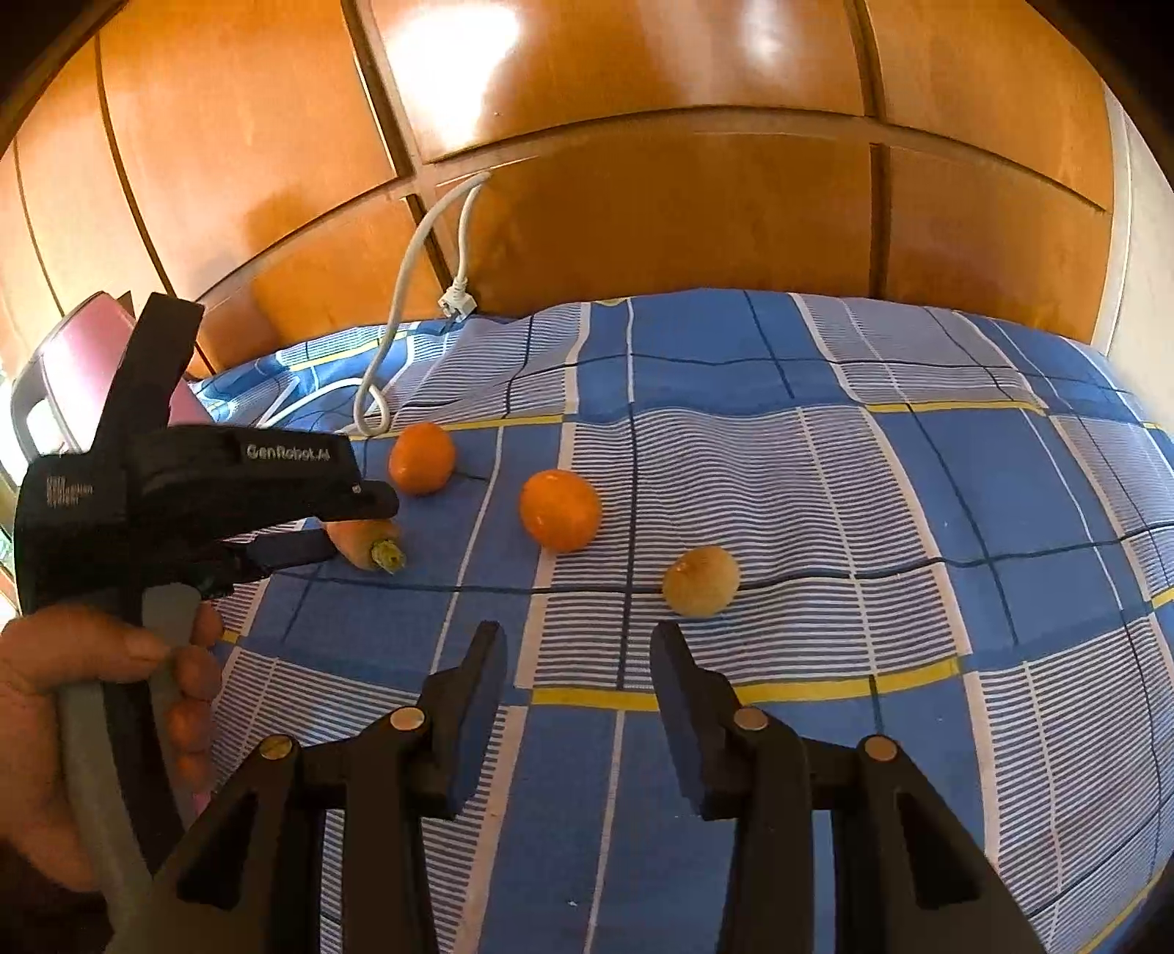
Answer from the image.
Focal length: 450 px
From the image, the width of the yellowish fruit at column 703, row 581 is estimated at 28 millimetres.
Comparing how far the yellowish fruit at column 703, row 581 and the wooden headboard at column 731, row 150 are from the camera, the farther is the wooden headboard.
